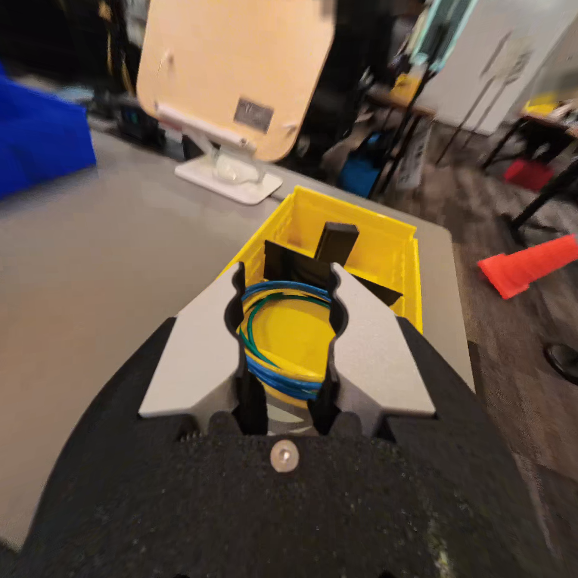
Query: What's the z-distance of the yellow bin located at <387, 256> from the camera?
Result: 428 millimeters.
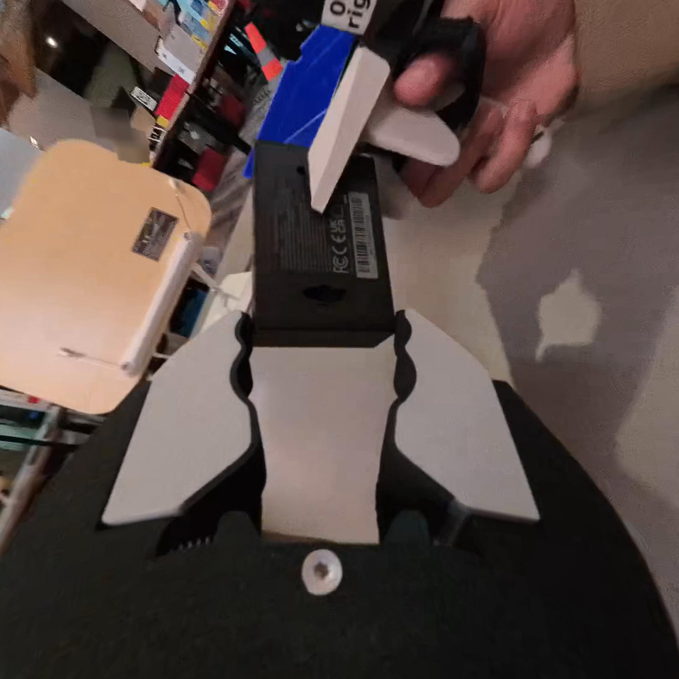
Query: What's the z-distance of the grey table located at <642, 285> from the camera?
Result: 186 millimeters.
